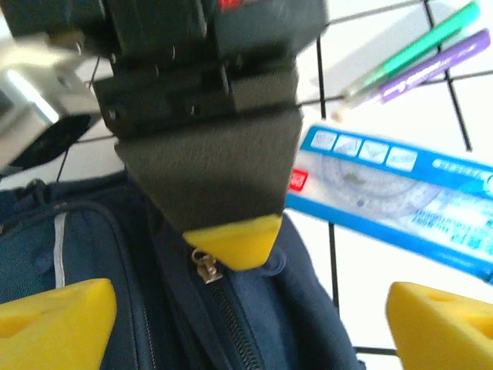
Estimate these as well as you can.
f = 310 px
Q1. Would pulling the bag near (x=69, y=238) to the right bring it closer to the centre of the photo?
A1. Yes.

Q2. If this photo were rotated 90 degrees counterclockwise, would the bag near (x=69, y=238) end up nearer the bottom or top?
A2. Bottom.

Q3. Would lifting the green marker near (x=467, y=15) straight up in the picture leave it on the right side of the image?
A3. Yes.

